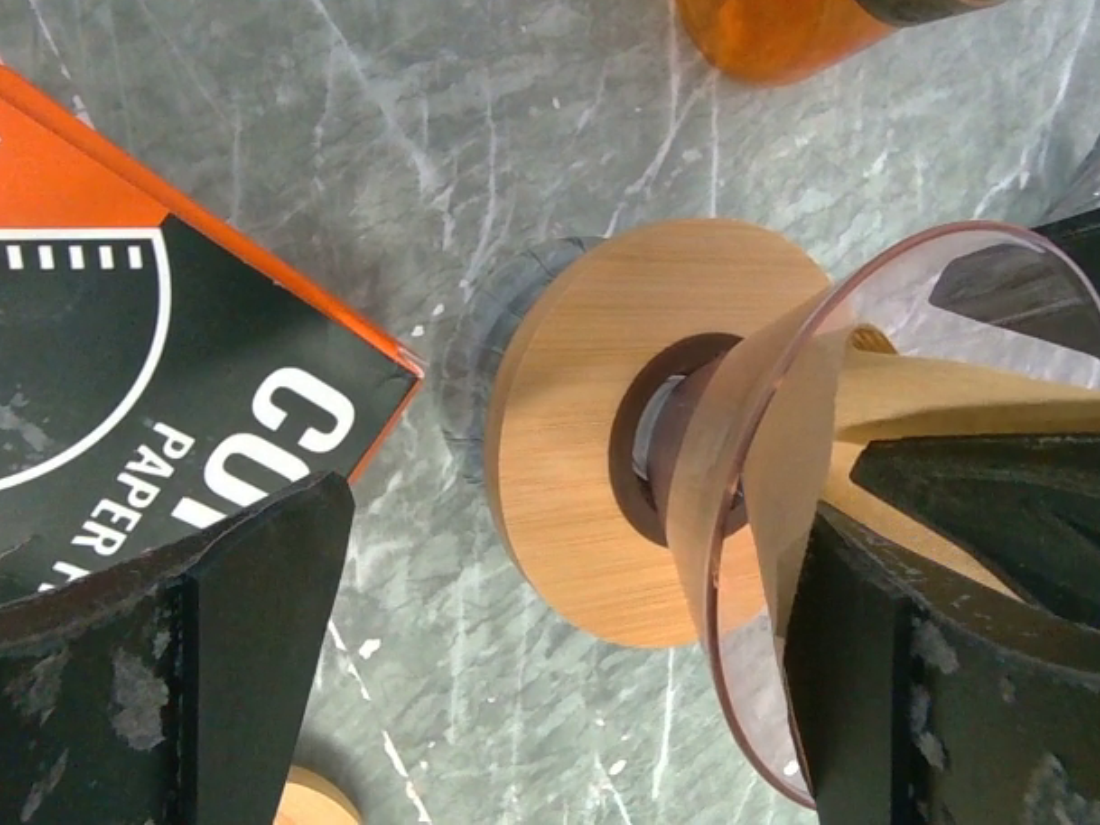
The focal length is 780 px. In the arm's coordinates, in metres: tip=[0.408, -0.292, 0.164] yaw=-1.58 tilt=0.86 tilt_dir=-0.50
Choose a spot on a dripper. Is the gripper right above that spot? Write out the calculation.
Dripper: at (578, 446)
Spot straight below the gripper: (412, 411)
Error right in the image: about 0.027 m
Error up in the image: about -0.002 m
Image right, in the arm's axes = (cos(yaw), sin(yaw)) = (cos(-1.58), sin(-1.58)) = (-0.009, -1.000)
Image up, in the arm's axes = (-sin(yaw), cos(yaw)) = (1.000, -0.009)
Move = error right * image right + error up * image up = 0.027 * (-0.009, -1.000) + (-0.002) * (1.000, -0.009) = (-0.002, -0.027) m
Target = tip + move = (0.408, -0.292) + (-0.002, -0.027) = (0.406, -0.319) m
Distance to move = sqrt((-0.002)^2 + (-0.027)^2) = 0.027 m
Lined up (within 0.02 m)? 0.027 >= 0.02, so no
